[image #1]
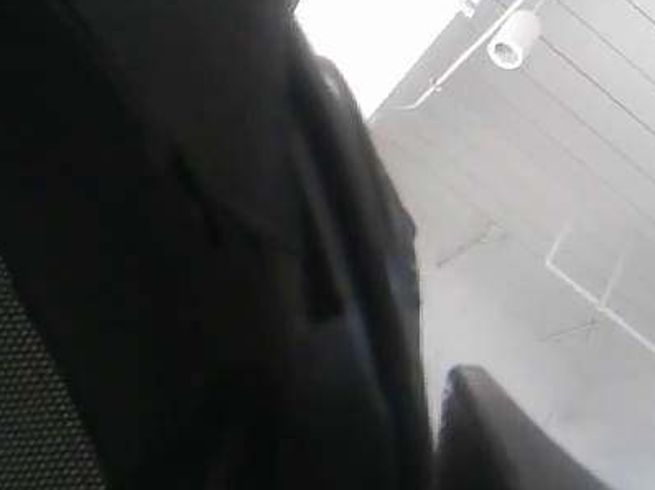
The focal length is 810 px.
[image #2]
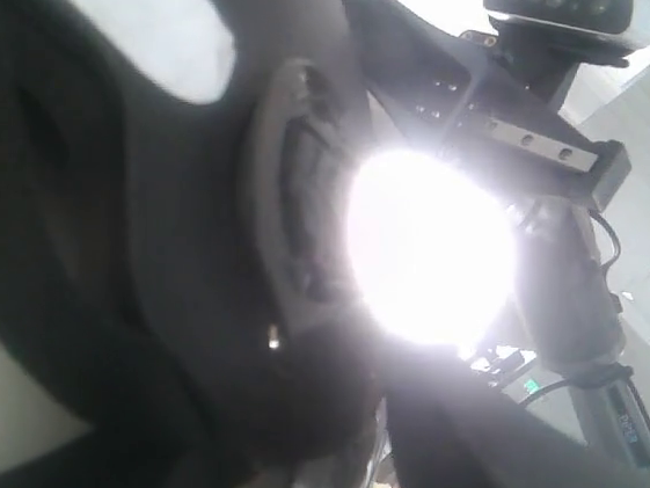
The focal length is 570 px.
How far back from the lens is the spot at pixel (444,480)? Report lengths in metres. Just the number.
0.06

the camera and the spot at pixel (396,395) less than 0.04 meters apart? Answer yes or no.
No

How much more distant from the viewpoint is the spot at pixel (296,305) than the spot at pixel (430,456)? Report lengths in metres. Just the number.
0.03

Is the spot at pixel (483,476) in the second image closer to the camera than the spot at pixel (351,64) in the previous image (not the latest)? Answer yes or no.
Yes

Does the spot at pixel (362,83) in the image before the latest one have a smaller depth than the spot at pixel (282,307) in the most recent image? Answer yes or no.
No

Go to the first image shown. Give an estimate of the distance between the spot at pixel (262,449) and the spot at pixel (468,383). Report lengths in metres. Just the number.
0.03

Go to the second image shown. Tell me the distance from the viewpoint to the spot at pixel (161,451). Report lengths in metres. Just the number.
0.07

